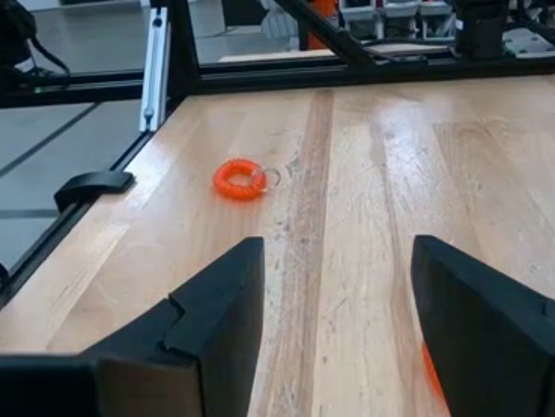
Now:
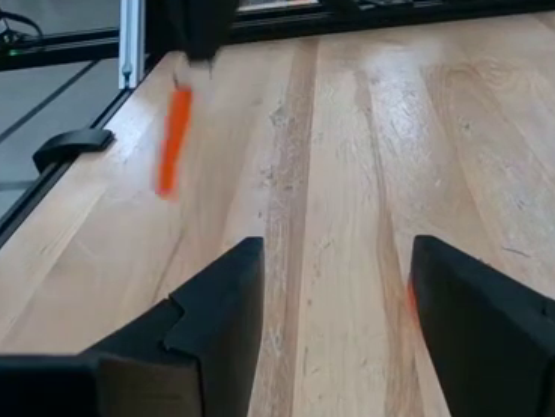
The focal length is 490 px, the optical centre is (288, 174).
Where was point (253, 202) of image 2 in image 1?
[270, 253]
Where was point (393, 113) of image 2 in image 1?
[407, 170]
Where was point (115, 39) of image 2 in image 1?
[138, 82]
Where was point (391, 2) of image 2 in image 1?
[406, 58]
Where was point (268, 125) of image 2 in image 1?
[285, 176]
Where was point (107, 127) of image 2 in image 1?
[127, 169]
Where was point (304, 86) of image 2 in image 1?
[320, 138]
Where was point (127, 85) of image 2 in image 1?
[147, 127]
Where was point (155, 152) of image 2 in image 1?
[174, 197]
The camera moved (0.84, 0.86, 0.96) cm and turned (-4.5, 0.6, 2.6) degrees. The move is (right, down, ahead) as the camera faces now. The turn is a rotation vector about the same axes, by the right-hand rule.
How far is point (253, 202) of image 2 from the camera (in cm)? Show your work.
Match in image 1: (270, 253)
Lens distortion: small
With the camera's turn undone = (270, 253) rotated by (4.5, -0.6, -2.6) degrees = (268, 215)
Disparity in x = 268 - 253 = 15 px
Pixels from centre = 268 - 288 = -20 px
Depth = (focal length * move right - pixels from centre * move ahead) / disparity = (490 * 0.84 - (-20) * 0.96) / 15 = (411.6 - (-19.2)) / 15 = 430.8 / 15 = 28.7 cm
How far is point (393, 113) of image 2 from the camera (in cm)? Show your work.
Match in image 1: (407, 170)
Lens distortion: small
With the camera's turn undone = (407, 170) rotated by (4.5, -0.6, -2.6) degrees = (401, 126)
Disparity in y = 126 - 113 = 13 px
Pixels from centre = 126 - 174 = -48 px
Depth = (focal length * move down - pixels from centre * move ahead) / disparity = (490 * 0.86 - (-48) * 0.96) / 13 = (421.4 - (-46.08)) / 13 = 467.48 / 13 = 36.0 cm
